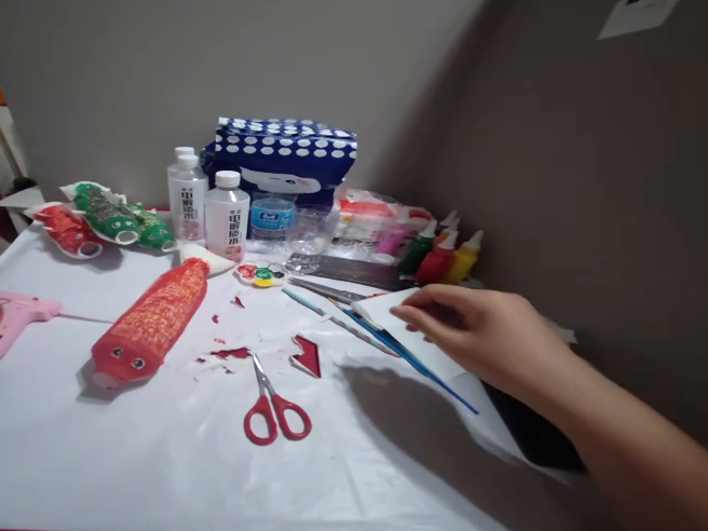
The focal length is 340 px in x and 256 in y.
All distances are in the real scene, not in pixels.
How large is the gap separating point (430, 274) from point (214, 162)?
41.9 cm

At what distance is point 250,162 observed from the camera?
471 millimetres

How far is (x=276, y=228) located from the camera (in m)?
0.522

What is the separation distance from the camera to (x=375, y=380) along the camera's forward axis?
15.06 inches

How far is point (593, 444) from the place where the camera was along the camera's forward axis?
0.257 metres

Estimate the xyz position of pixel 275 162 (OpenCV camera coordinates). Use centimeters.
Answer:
(-11.1, -20.1, 47.7)

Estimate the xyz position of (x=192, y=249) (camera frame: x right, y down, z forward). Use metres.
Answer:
(-0.226, -0.029, 0.442)

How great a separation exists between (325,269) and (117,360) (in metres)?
0.365

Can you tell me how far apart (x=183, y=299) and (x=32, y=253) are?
1.126 ft

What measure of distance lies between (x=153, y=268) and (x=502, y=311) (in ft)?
1.402

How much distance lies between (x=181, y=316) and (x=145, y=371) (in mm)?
76

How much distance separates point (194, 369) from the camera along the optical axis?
321 millimetres

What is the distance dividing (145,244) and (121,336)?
274mm

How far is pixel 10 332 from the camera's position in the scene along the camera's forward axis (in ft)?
0.886

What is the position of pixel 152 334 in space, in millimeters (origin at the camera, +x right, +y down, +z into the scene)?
(-181, 87, 278)

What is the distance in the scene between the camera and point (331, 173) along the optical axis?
0.510 m

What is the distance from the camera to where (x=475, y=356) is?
0.906ft

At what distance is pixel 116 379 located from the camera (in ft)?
0.814
